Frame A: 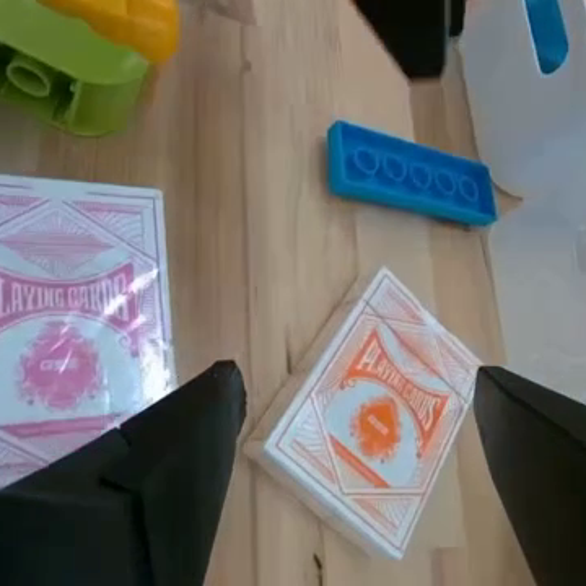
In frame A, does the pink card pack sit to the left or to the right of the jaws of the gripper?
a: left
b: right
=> a
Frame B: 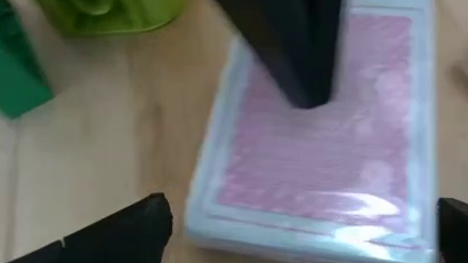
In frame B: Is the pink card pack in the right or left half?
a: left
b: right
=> b
